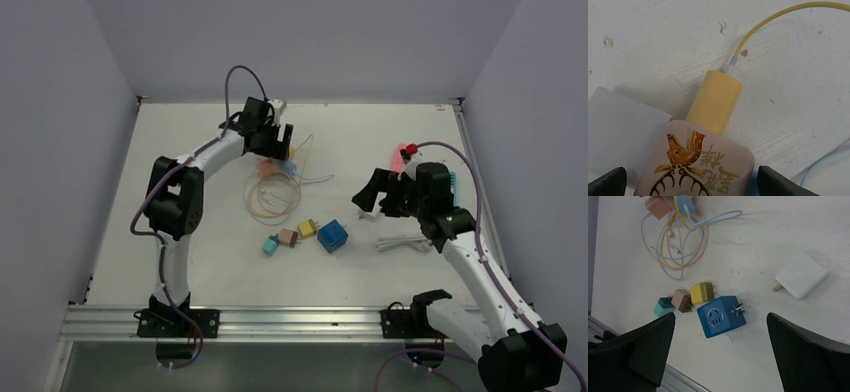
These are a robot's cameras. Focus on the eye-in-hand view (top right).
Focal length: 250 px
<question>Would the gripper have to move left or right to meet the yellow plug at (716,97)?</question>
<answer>Right</answer>
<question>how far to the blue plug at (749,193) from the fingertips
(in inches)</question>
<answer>1.5 in</answer>
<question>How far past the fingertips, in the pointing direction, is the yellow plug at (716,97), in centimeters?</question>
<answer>4.1 cm</answer>
